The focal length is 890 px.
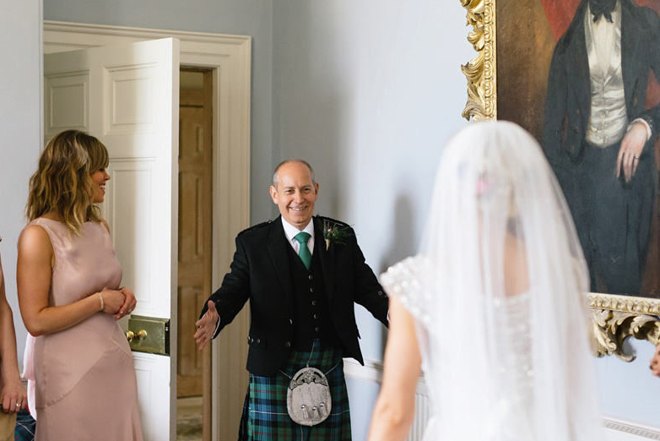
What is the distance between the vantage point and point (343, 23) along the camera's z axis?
444cm

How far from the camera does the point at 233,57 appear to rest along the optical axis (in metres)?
5.00

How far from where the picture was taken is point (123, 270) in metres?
4.07

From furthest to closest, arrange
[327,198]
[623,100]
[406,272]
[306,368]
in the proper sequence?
1. [327,198]
2. [306,368]
3. [623,100]
4. [406,272]

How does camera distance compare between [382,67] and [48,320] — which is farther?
[382,67]

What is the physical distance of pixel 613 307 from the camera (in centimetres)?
281

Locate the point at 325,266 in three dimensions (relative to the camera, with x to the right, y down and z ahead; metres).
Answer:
(-0.02, 0.19, 3.71)

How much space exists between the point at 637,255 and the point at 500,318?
3.73 feet

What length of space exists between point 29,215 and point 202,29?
2263 millimetres

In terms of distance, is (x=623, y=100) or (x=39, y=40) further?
(x=39, y=40)

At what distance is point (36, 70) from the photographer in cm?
385

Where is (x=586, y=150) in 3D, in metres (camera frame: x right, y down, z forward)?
(0.83, -0.23, 2.92)

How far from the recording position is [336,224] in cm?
384

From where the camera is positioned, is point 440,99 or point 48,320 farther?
point 440,99

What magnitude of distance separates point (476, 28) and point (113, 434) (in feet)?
6.46

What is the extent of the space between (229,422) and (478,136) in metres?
3.61

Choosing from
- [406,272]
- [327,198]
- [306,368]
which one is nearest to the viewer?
[406,272]

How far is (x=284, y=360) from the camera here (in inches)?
142

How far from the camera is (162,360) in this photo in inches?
151

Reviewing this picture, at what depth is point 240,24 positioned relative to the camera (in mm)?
5025

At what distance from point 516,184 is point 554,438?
1.66ft

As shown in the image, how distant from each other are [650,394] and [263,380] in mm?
1537

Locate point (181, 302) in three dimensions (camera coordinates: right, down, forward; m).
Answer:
(-1.15, 0.64, 6.91)
